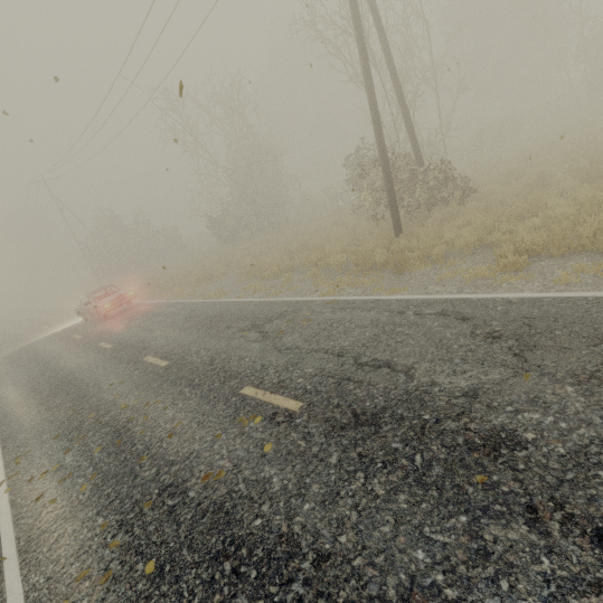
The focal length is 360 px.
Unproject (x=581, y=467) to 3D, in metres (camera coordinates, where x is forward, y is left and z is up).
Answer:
(2.78, -2.30, -1.36)

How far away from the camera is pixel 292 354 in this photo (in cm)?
675

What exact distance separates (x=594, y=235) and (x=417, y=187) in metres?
6.71

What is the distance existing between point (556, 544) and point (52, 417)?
1001cm

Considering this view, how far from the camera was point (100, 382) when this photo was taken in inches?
377

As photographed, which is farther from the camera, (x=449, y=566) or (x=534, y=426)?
(x=534, y=426)

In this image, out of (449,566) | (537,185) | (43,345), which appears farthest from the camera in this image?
(43,345)

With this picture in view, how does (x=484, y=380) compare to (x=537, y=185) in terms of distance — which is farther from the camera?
(x=537, y=185)

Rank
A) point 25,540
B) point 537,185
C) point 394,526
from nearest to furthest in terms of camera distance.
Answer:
1. point 394,526
2. point 25,540
3. point 537,185

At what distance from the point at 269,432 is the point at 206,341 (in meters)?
4.98

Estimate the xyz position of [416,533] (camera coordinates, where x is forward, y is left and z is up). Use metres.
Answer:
(2.82, -0.95, -1.92)

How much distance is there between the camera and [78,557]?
4.14 m

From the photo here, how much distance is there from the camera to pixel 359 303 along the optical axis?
8020 mm

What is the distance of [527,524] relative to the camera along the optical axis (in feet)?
8.38

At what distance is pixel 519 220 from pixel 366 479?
8943 mm

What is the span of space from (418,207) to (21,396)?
14999mm

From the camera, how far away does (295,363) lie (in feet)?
20.9

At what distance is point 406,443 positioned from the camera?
12.2ft

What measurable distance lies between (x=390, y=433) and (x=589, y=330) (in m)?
2.84

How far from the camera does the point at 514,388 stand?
12.6 feet

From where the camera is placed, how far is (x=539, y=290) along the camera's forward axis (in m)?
5.94

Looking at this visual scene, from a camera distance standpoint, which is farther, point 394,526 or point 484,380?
point 484,380
